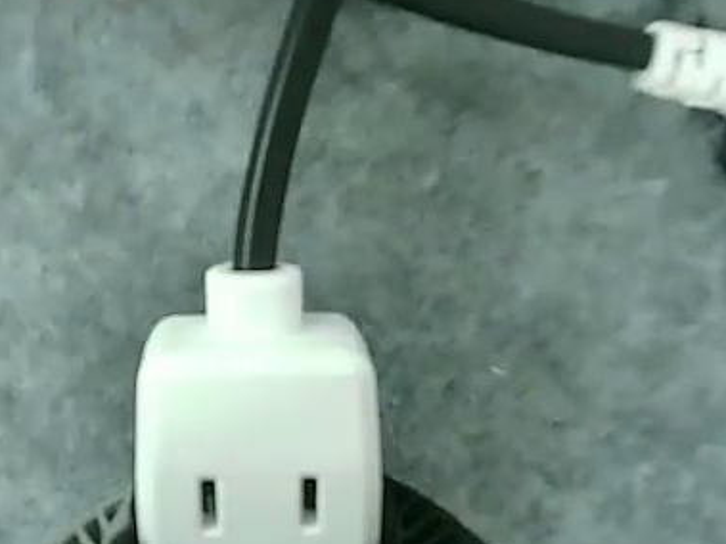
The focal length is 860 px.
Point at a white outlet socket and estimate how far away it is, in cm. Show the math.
Pixel: (261, 510)
Endpoints: (135, 483), (382, 483)
Apparent size = 382 − 135 = 247 px
True size ≈ 3.1 cm
Distance from the camera = focal length × true size ÷ apparent size = 860 × 3.1 ÷ 247 = 10.8 cm
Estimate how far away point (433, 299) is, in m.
0.13
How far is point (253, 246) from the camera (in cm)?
11.0
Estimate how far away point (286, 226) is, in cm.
13.1
